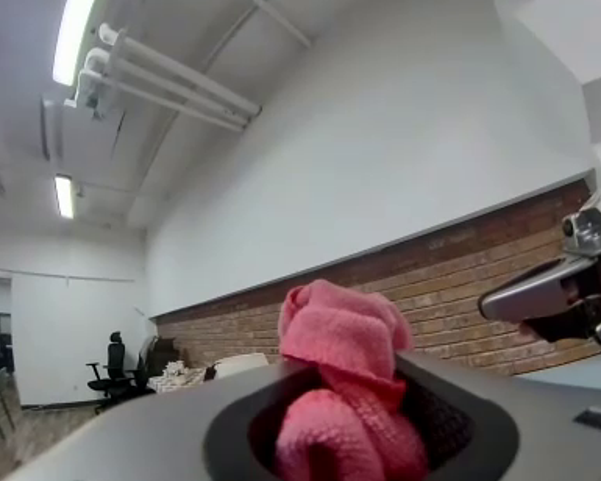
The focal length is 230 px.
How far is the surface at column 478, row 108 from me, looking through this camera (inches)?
26.3 inches.
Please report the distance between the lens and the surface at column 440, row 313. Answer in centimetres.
84.9 centimetres.
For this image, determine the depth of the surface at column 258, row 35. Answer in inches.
55.0 inches.
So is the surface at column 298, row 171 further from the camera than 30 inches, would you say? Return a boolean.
True
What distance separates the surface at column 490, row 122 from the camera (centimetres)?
63.6 centimetres.
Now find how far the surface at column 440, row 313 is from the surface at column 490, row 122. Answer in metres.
0.796 metres.
